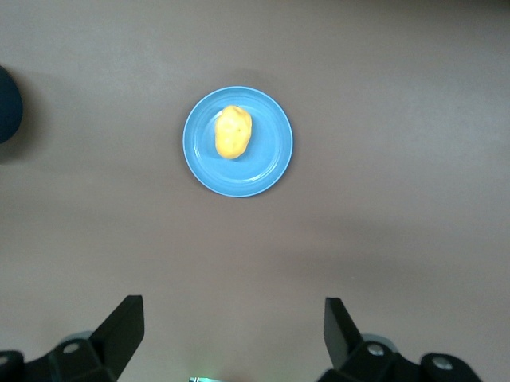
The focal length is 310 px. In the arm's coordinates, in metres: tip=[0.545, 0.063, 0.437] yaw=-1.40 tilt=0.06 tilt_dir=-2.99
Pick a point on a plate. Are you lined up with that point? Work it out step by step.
Plate: at (243, 177)
Spot straight below the gripper: (249, 184)
Error right in the image ≈ -0.012 m
Error up in the image ≈ 0.013 m
Image right, in the arm's axes = (cos(yaw), sin(yaw)) = (cos(-1.40), sin(-1.40)) = (0.170, -0.985)
Image up, in the arm's axes = (-sin(yaw), cos(yaw)) = (0.985, 0.170)
Move = error right × image right + error up × image up = -0.012 × (0.170, -0.985) + 0.013 × (0.985, 0.170) = (0.011, 0.014) m
Target = tip + move = (0.545, 0.063) + (0.011, 0.014) = (0.556, 0.077) m
Length of the move = √(0.011² + 0.014²) = 0.018 m
Lined up (within 0.02 m)? 0.018 < 0.02, so yes
